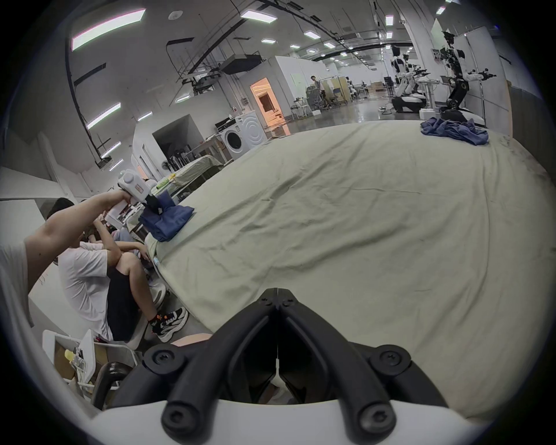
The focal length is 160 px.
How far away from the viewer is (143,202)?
1.528 feet

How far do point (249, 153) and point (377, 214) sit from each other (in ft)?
3.42

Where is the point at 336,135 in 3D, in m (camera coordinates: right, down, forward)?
(0.291, -0.434, 0.711)

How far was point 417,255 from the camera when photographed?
0.17 m

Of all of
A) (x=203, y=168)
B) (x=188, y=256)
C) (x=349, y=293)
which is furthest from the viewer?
(x=203, y=168)

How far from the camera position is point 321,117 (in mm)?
4425

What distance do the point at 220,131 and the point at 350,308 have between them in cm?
333.8

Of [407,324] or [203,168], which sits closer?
[407,324]

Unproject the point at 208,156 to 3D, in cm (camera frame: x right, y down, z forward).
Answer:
(-79.1, -74.9, 167.5)

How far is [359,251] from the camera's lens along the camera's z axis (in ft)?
0.73

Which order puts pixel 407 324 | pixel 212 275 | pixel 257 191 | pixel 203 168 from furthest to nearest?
pixel 203 168
pixel 257 191
pixel 212 275
pixel 407 324

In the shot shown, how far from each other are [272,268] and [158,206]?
544 mm

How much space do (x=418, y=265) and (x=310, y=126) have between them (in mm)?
4572

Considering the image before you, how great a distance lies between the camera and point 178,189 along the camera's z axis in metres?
1.46

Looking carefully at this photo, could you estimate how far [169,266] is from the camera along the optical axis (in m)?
0.39

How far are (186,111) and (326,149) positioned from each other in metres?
7.70

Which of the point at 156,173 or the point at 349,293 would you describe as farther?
the point at 156,173

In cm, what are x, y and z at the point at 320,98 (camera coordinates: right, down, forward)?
(168.2, -486.0, 514.9)

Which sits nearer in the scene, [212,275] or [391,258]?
[391,258]

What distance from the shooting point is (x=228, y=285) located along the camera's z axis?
27.0 cm

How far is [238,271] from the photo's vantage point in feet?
0.94

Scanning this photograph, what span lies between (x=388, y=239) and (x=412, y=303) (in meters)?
0.10

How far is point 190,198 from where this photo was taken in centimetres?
84.9
